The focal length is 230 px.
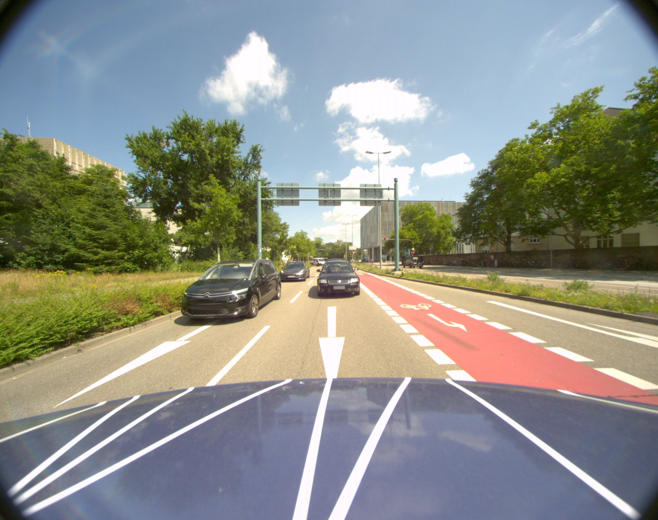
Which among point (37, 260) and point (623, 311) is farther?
point (37, 260)

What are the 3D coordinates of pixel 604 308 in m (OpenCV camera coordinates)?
(6.72, 1.13, 5.67)

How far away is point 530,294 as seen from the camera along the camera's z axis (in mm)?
7334

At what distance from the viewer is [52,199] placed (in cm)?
1894

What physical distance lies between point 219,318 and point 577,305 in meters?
9.13

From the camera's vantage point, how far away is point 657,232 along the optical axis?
27.1 metres

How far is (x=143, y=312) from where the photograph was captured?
5.79 meters

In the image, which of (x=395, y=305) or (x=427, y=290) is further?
(x=427, y=290)

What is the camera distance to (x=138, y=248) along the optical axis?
678 inches

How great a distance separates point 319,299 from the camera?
30.9ft

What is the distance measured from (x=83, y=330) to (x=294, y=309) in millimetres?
4936

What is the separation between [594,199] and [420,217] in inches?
1393

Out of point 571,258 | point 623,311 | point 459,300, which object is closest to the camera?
point 623,311

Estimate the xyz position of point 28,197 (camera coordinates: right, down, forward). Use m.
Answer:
(-20.53, -4.41, 15.70)

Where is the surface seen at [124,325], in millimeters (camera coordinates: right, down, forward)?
(-4757, 1441, 5337)

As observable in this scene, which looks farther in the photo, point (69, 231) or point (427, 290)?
point (69, 231)

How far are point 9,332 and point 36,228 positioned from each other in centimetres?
1997

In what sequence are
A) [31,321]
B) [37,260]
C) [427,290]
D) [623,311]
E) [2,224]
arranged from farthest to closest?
1. [37,260]
2. [2,224]
3. [427,290]
4. [623,311]
5. [31,321]

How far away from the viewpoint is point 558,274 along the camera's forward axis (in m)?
20.4

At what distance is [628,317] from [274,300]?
31.1ft

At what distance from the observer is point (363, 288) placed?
12.4 meters

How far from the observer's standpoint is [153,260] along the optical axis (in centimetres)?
1744

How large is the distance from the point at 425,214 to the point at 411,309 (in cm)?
5154
